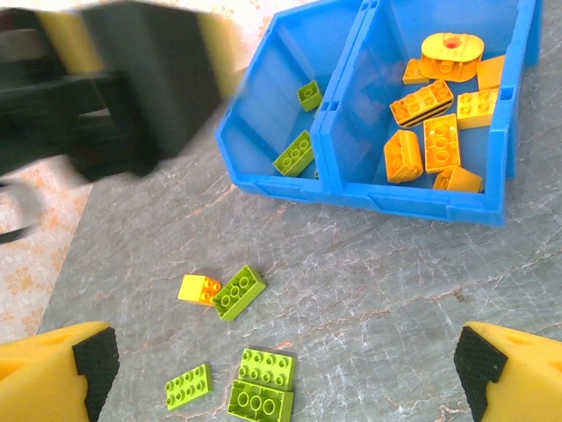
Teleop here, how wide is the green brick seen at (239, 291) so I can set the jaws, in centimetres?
4 centimetres
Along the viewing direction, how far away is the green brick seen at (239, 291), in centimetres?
41 centimetres
